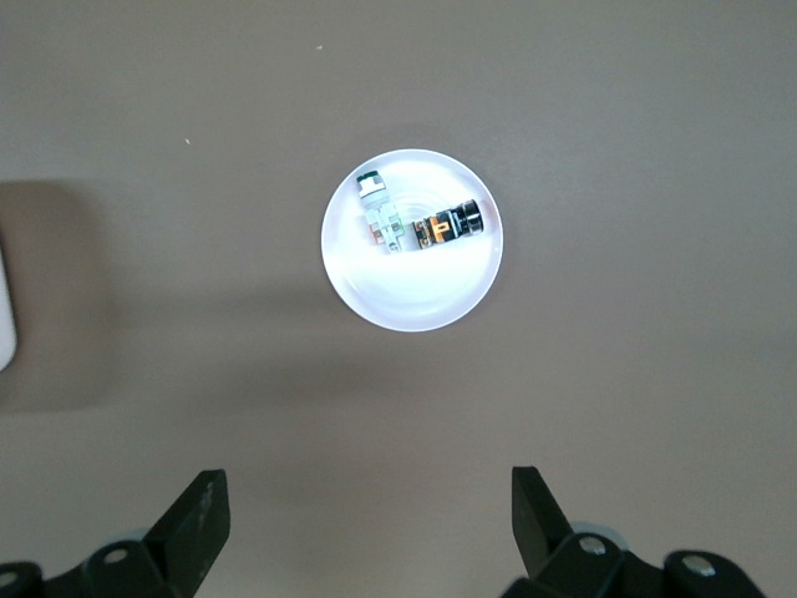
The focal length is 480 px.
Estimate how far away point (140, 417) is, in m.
0.548
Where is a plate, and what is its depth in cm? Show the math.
Position in the image: (416, 289)
Endpoints: (321, 240), (502, 240)
Apparent span = 502 - 321 = 181 px
Real span ≈ 18.6 cm
Distance from the camera = focal length × real span / apparent span = 480 × 18.6 / 181 = 49.3 cm
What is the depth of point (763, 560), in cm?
54.7
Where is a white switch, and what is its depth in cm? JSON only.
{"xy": [6, 320], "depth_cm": 51.8}
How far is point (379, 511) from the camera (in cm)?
55.5
